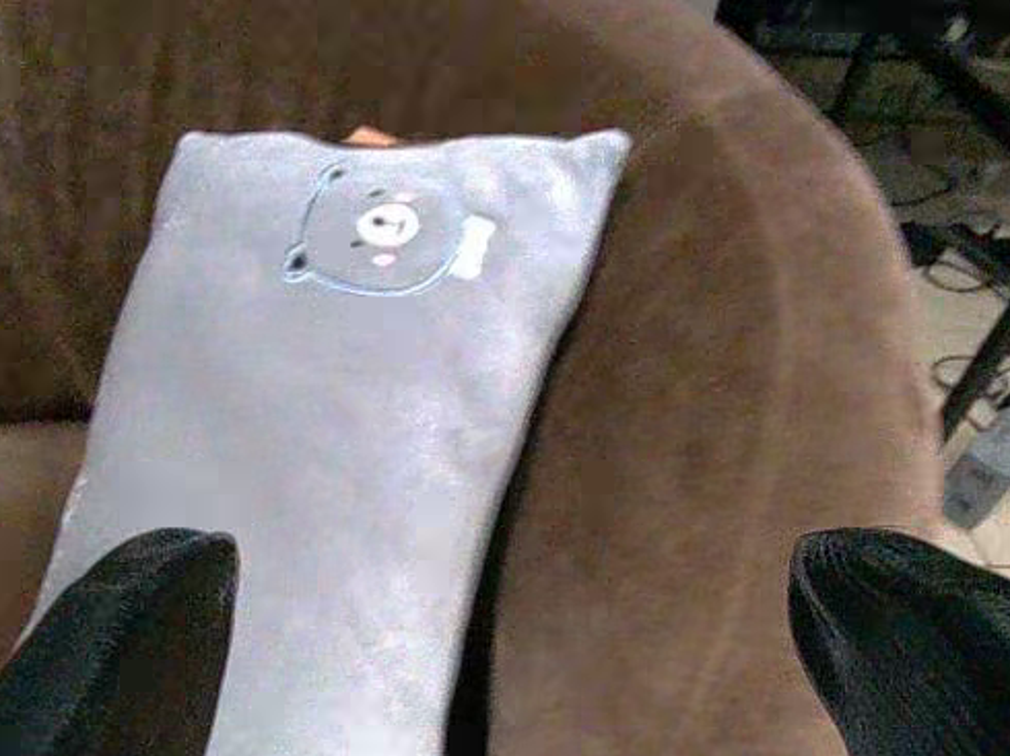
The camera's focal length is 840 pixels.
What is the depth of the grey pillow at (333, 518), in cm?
43.9
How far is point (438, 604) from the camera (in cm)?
40.4
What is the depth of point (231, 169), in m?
0.444
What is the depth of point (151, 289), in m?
0.444
